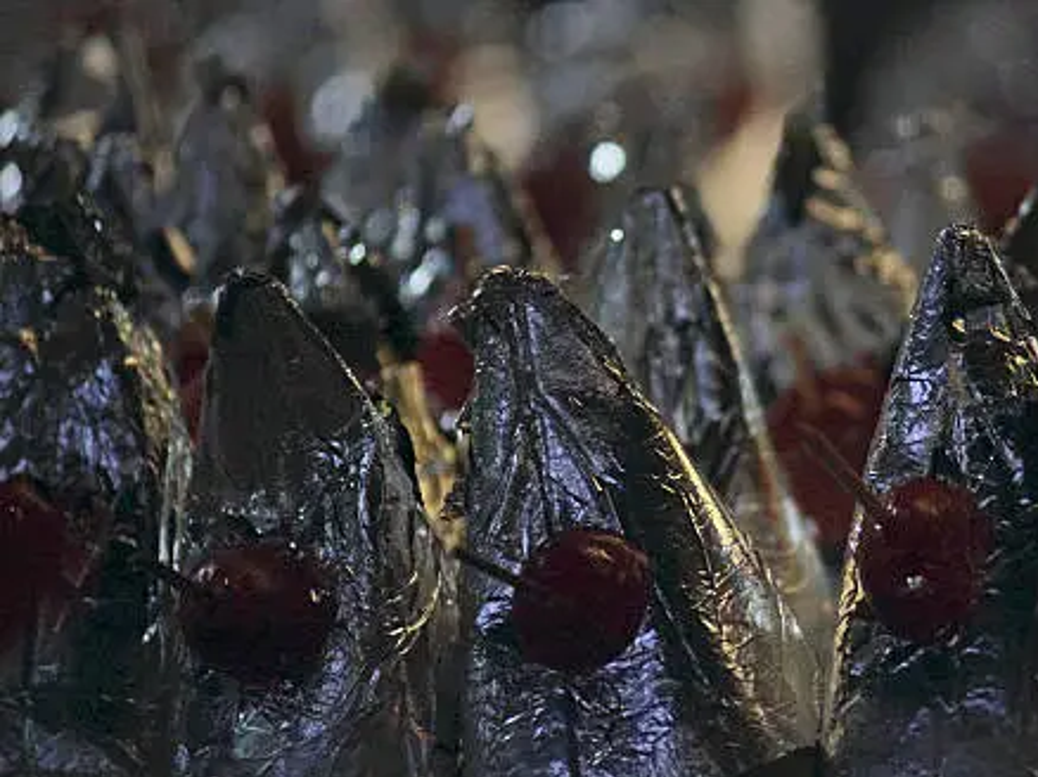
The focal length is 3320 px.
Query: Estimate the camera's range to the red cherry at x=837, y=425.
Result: 50.4 centimeters
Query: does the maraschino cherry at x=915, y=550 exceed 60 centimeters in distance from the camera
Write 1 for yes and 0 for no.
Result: 0
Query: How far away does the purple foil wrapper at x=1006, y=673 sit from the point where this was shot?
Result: 37.7 centimeters
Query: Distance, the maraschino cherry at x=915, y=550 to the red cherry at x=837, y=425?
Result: 12.8 centimeters
